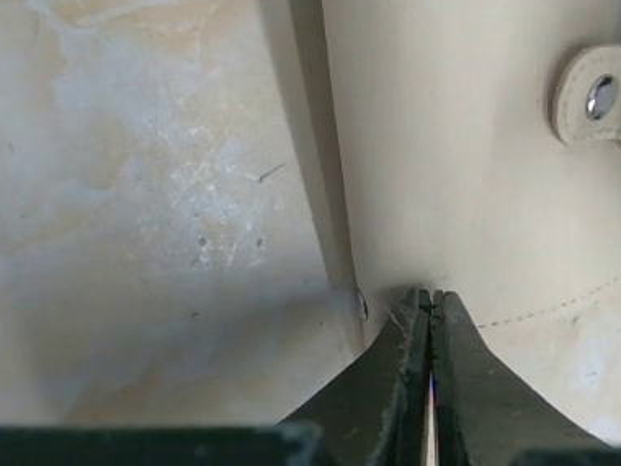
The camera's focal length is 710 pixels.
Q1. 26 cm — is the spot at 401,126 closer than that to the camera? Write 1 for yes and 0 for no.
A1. 1

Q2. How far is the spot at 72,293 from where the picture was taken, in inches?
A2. Around 4.9 in.

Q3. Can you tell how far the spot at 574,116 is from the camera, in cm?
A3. I'd say 13.8 cm.

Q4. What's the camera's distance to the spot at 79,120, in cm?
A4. Estimated at 12.2 cm.

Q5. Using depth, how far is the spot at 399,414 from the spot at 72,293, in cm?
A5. Close to 6.3 cm.

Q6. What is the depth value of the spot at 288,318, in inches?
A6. It's about 5.7 in away.

